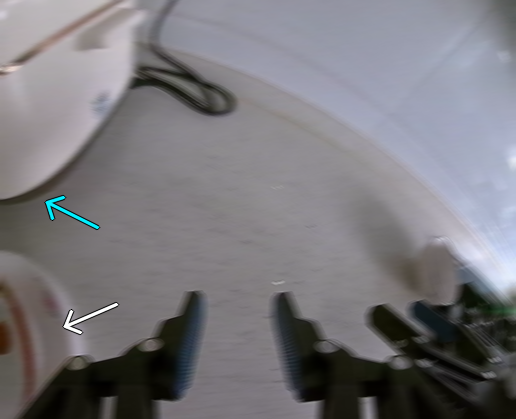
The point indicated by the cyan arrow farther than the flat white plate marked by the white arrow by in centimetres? Around 4.1 cm, I think.
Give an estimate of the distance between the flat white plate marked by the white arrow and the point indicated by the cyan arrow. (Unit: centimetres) 13.0 cm
